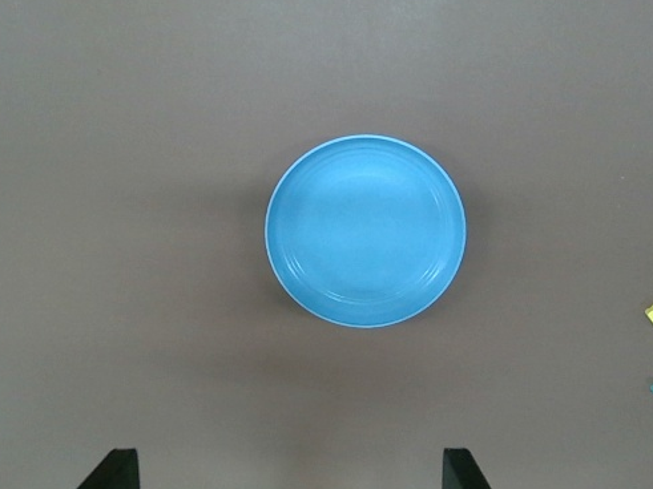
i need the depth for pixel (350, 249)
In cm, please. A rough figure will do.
About 53 cm
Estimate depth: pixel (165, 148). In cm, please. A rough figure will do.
About 52 cm
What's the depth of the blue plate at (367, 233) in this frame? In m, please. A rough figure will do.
About 0.53 m
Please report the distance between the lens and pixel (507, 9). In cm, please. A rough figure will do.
About 46 cm
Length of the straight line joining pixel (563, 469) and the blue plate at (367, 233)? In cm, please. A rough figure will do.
About 38 cm
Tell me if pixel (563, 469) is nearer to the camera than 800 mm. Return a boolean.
True
